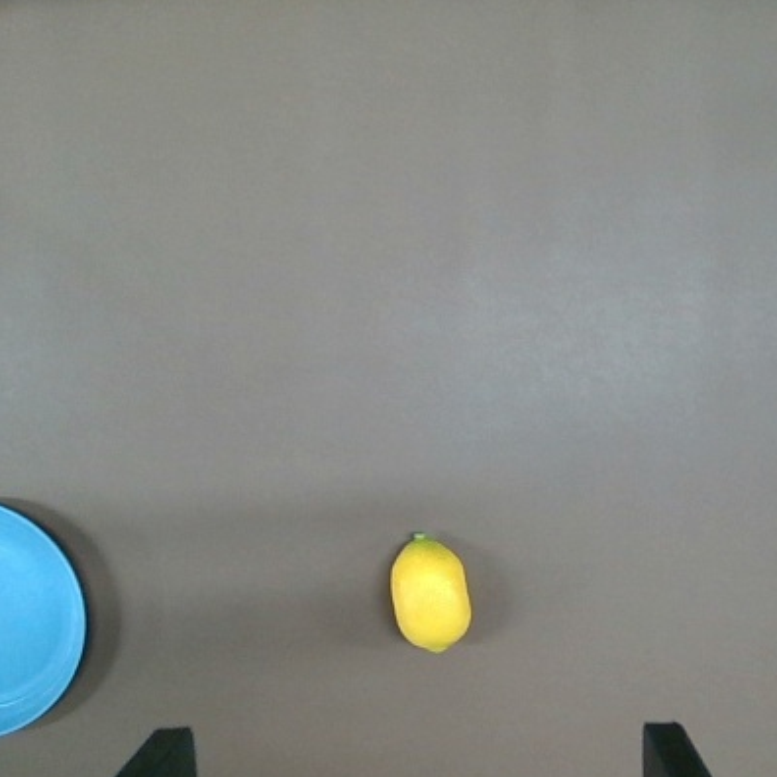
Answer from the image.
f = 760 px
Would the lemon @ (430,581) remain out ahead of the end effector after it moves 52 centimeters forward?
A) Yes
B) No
B)
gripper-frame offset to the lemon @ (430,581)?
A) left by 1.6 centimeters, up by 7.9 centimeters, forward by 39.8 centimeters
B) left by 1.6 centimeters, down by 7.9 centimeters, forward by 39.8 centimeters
B)
